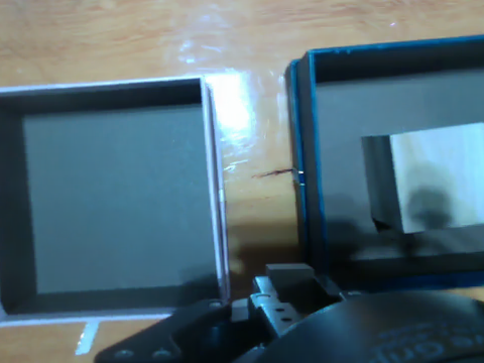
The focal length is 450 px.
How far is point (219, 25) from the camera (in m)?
0.34
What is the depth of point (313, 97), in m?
0.27
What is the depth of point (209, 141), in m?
0.27
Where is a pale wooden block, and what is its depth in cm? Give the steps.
Position in the image: (431, 179)
Edges: (424, 130), (436, 228)
Span in the image = sqrt((436 - 424)^2 + (228 - 130)^2) = 99 px
Actual span: about 6.0 cm
Distance = focal length * actual span / span in the image = 450 * 6.0 / 99 = 27.3 cm
